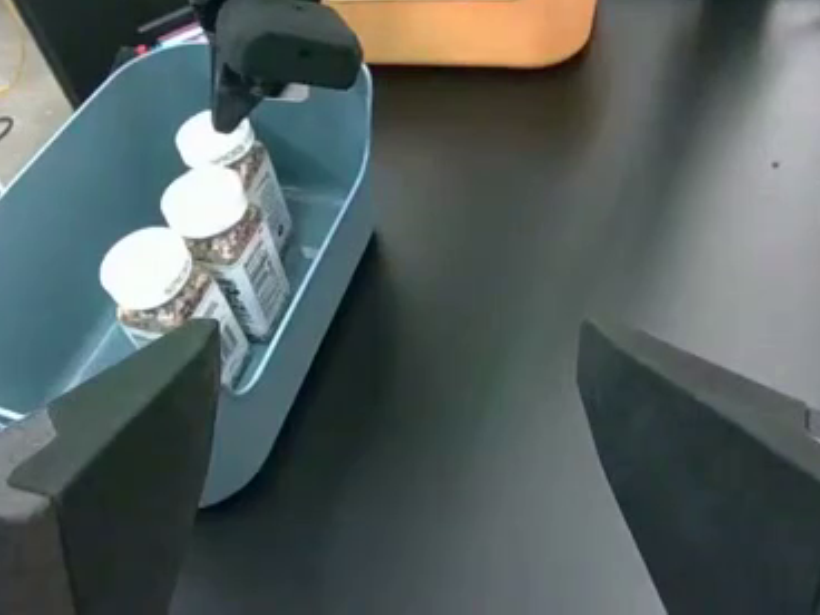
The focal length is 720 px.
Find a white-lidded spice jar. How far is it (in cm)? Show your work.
Pixel: (212, 217)
Opposite edges: (208, 268), (265, 226)
Size in the image = √((265 - 208)² + (268 - 226)²) = 71 px
Actual size ≈ 4.1 cm
Distance = focal length × actual size / size in the image = 720 × 4.1 / 71 = 41.6 cm
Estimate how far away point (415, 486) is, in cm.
36.9
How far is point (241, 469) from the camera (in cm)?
36.7
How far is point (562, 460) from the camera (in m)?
0.362
